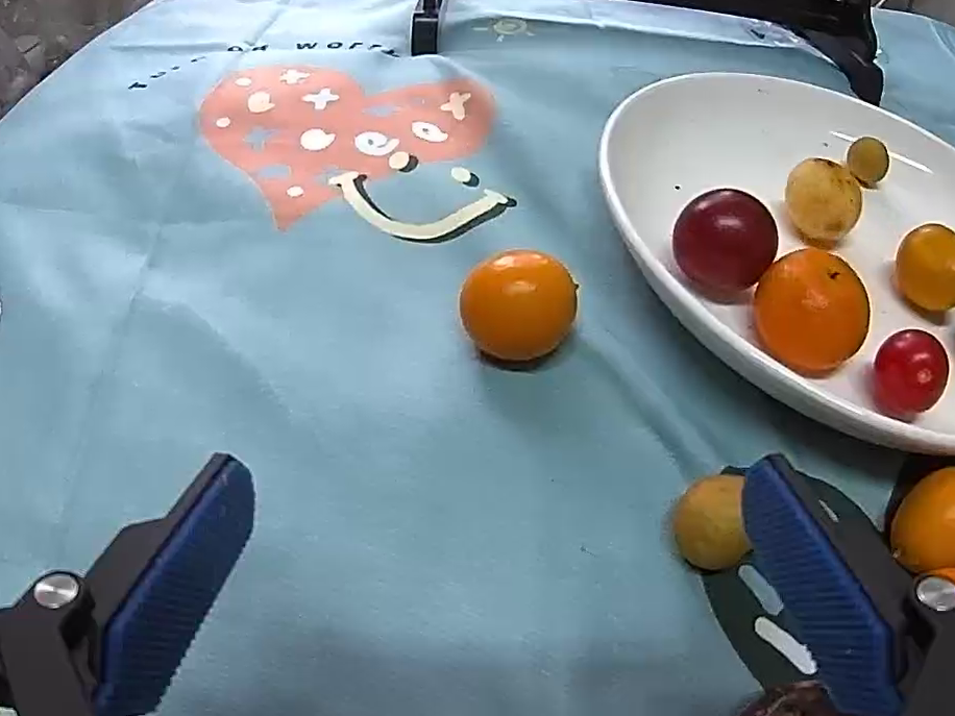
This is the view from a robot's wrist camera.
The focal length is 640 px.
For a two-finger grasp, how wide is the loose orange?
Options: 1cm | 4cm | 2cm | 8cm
4cm
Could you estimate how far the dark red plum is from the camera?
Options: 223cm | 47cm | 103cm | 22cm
22cm
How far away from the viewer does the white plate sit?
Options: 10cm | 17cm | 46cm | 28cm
28cm
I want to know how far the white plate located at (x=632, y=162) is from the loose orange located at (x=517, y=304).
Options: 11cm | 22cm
11cm
